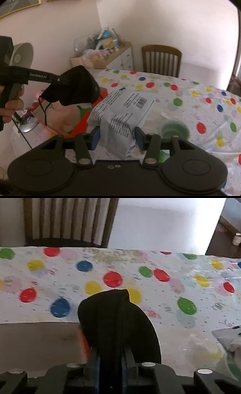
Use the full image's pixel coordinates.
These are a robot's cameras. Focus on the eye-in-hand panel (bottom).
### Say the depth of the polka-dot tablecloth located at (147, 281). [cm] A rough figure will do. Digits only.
59

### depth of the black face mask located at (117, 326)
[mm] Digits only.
143

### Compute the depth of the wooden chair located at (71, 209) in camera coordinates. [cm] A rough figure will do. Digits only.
118

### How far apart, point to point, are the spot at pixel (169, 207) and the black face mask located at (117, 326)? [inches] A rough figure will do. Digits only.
53

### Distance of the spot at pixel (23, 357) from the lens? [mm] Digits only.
338

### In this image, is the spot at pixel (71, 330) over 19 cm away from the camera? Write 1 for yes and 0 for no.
1

